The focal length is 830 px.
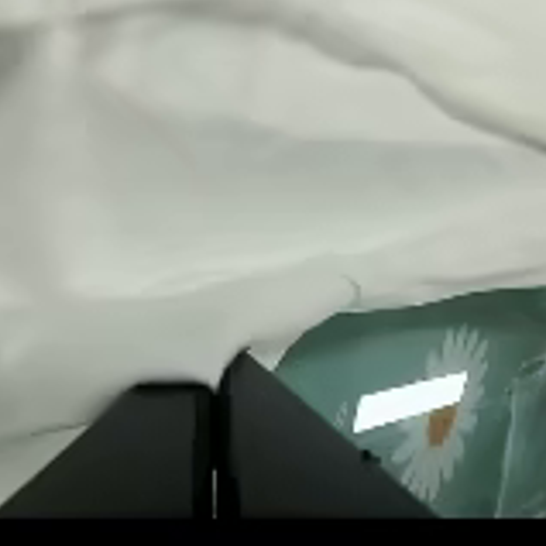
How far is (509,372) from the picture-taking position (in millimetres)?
616

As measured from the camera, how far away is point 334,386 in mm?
421

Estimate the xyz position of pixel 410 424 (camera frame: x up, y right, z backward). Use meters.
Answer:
(-0.090, 0.082, -0.502)

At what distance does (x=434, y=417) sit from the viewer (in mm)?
527

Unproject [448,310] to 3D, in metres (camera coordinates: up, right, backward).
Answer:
(-0.023, 0.105, -0.506)

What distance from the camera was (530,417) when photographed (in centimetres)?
67.9

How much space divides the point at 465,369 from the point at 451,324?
0.158ft

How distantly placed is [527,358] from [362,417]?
235 millimetres

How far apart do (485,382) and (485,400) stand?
0.051ft

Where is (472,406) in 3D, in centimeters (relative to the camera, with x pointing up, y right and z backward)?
(-9.1, 13.5, -57.4)

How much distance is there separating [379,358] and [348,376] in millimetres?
29

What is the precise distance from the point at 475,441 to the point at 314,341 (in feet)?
0.808

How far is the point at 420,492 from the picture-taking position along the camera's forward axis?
540 mm

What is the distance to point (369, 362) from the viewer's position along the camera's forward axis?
17.43 inches

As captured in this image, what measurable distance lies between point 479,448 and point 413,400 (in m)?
0.133

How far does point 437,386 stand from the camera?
0.519 meters

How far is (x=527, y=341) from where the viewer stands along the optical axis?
0.629m

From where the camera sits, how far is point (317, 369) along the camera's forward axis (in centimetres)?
40.5
